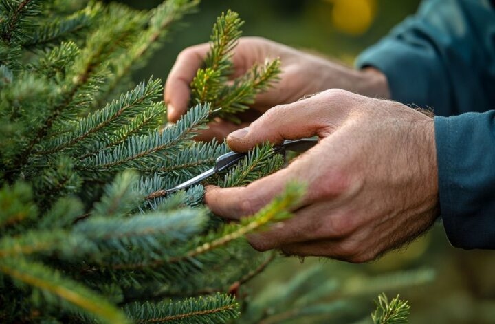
1. Which object lies further away from the lens, the spot at (342, 103) or the spot at (106, 42)? Answer in JSON.
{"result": "spot at (342, 103)"}
2. So how far away from us is the pruning shears at (238, 157) in this picture in millimeters? A rough figure will do. Answer in JSON.
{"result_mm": 517}
3. The pruning shears at (238, 157) is how far from the spot at (339, 121) in millimeters? A rough figure will do. Answer in JSON.
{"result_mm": 78}
4. How far away does the spot at (479, 162) sit from the point where this was shot in millimeters? A rough figure will do. Answer in JSON.
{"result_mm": 553}
5. the depth at the spot at (339, 121) in millimeters? A rough figure will do. Answer in JSON.
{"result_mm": 523}
6. Measure the straight-line distance from the spot at (479, 162) to the spot at (342, 103). Answer in millimeters. A rough figure will do. Answer in JSON.
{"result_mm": 120}
